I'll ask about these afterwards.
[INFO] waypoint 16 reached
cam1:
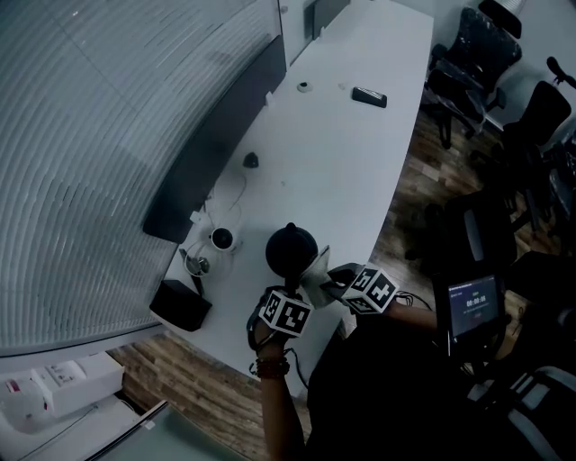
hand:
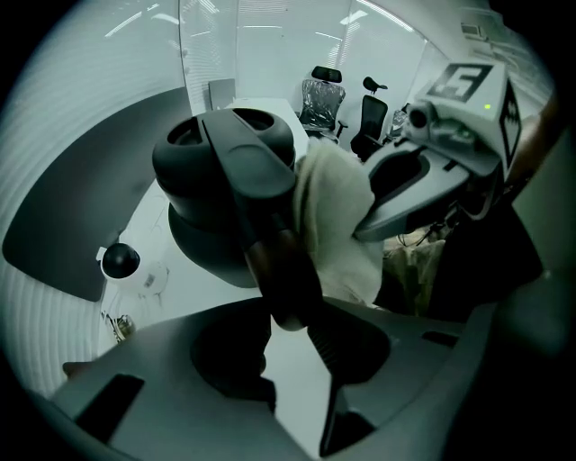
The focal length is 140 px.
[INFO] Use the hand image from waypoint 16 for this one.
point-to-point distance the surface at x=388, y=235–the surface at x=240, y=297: 0.222m
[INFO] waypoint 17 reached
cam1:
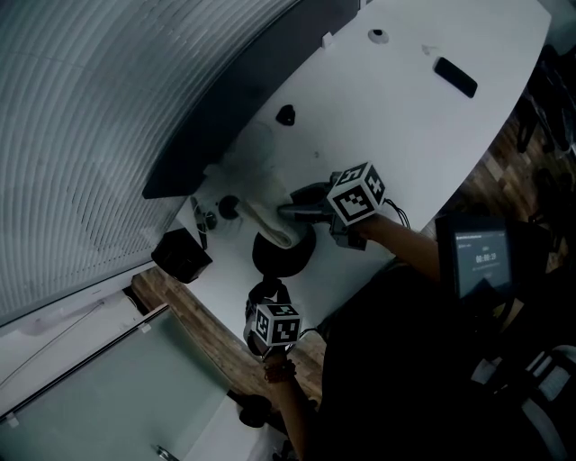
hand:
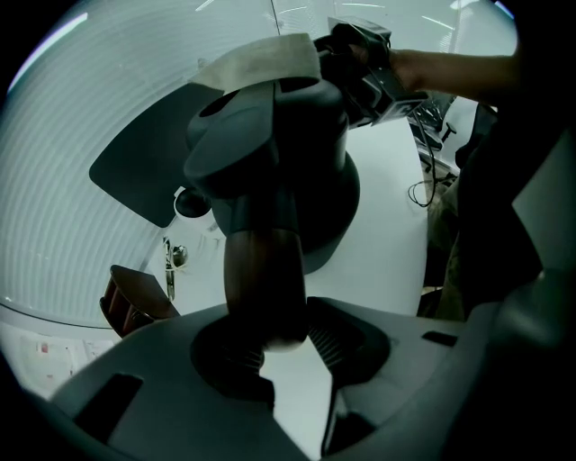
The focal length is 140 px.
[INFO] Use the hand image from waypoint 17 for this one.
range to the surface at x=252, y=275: 0.057m
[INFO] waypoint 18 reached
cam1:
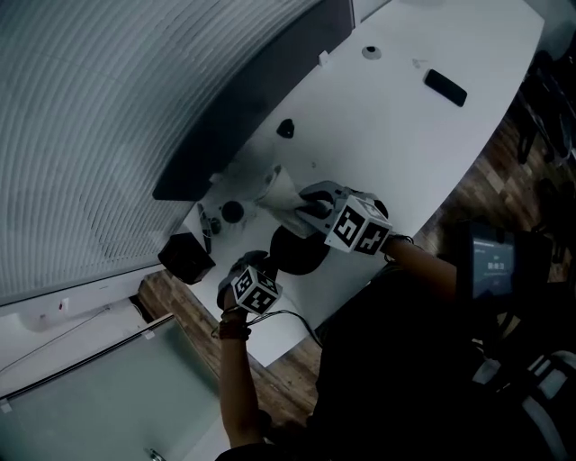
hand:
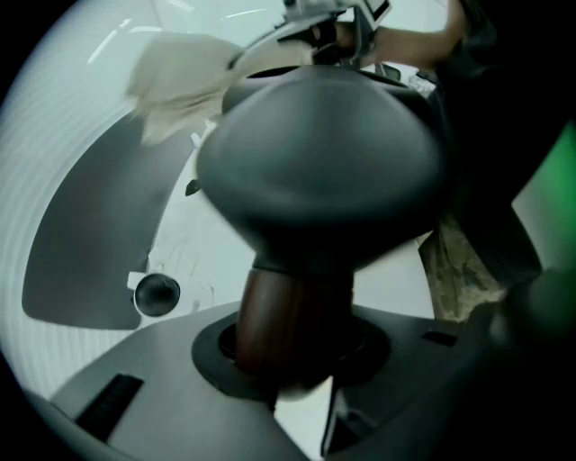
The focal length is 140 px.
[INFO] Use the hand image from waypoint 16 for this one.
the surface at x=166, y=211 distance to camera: 0.278m
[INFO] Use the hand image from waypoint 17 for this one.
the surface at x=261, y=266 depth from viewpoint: 0.057m
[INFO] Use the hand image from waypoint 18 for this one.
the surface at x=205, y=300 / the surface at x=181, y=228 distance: 0.179m
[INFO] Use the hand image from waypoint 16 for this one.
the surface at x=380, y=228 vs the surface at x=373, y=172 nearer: the surface at x=380, y=228
